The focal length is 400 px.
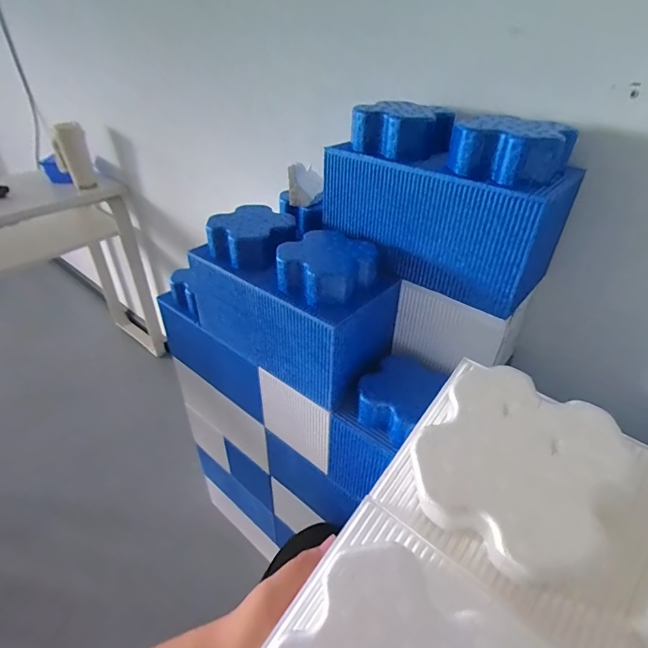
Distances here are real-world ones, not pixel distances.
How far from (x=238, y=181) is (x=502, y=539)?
5.067 ft

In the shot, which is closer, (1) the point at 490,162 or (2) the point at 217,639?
(2) the point at 217,639

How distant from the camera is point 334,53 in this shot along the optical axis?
4.574 ft

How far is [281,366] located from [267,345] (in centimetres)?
3.8

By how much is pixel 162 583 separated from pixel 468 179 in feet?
4.731

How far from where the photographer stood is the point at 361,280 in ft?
1.723

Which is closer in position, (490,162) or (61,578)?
(490,162)

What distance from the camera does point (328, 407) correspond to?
56.7 cm

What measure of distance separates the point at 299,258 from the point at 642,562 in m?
0.423

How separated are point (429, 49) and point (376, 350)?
137.5cm

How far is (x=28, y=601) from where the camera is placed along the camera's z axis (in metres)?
1.180

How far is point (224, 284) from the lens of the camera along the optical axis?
60.3cm

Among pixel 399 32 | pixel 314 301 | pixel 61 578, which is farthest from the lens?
pixel 399 32

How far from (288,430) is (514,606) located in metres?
0.483

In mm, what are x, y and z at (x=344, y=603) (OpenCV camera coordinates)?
(11, 153, 220)

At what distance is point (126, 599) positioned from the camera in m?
1.236

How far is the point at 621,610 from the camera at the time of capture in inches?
9.60

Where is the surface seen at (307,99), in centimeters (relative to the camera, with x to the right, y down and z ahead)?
(-5.8, -81.5, 146.4)

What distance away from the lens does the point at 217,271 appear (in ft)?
1.943

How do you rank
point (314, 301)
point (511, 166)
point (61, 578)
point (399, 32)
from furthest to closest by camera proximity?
point (399, 32), point (61, 578), point (314, 301), point (511, 166)

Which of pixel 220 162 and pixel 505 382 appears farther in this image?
pixel 220 162

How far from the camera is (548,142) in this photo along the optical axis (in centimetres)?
41.3

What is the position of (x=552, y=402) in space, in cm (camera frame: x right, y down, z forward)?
(15.9, 5.4, 28.0)
